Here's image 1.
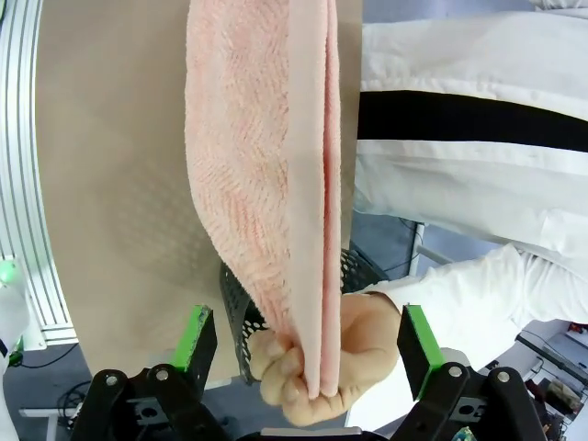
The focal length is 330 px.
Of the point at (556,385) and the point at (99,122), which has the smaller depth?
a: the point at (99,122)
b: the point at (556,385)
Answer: a
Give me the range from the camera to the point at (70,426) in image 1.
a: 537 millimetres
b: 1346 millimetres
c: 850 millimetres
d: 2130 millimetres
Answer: b
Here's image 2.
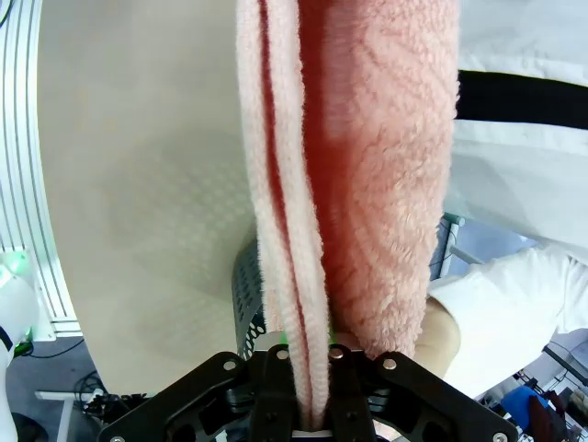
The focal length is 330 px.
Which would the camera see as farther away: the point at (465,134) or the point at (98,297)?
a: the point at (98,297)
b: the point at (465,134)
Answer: a
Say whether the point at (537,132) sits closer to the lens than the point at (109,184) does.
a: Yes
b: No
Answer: a
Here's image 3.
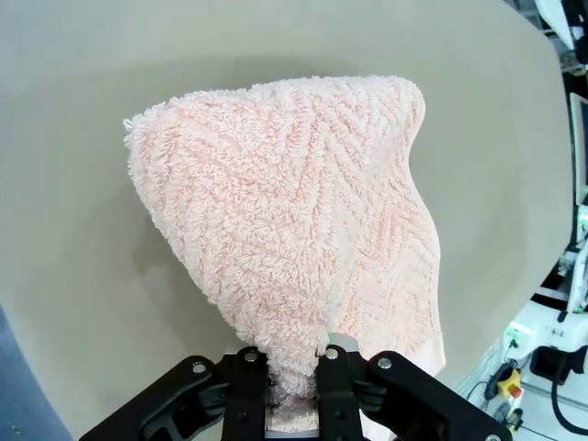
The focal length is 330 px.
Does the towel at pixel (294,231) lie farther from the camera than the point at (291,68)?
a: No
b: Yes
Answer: a
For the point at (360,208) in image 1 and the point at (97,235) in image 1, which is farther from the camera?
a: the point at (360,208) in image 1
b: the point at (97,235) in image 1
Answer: a
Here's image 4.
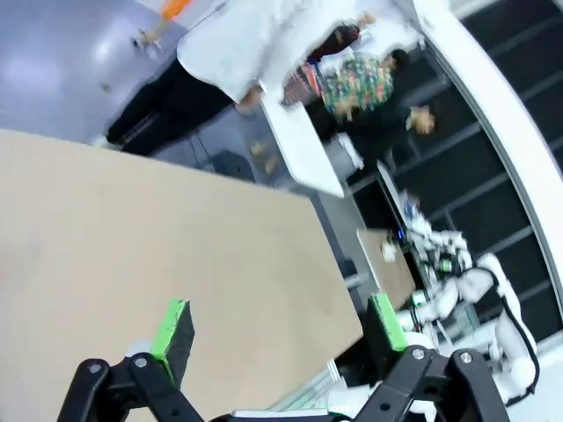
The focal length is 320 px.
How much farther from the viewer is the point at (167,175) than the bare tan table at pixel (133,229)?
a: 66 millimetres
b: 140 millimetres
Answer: b
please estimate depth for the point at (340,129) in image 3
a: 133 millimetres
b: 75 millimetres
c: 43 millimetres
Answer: a
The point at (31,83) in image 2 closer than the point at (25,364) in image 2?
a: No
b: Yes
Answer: b
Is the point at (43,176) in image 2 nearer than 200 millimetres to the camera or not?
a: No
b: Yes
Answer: a
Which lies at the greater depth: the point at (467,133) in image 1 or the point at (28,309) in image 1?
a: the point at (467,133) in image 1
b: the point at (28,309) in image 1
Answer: b
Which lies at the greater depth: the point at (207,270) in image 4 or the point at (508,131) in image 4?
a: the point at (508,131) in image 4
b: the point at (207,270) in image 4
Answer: a
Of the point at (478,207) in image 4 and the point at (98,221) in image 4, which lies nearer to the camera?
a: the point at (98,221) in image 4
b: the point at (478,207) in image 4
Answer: a
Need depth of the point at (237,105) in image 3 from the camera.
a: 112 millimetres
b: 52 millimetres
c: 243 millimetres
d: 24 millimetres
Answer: a
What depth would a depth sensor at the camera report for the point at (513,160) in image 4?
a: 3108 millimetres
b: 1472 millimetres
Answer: a
